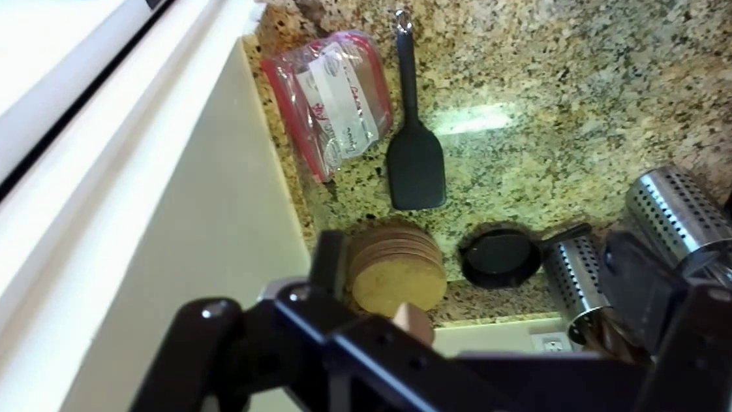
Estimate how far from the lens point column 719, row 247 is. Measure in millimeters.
687 millimetres
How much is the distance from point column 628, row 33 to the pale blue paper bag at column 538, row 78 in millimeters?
no pale blue paper bag in view
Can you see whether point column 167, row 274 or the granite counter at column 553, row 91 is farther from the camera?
the granite counter at column 553, row 91
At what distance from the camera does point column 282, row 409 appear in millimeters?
567 millimetres
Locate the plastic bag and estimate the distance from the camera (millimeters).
column 342, row 104, 648 millimetres
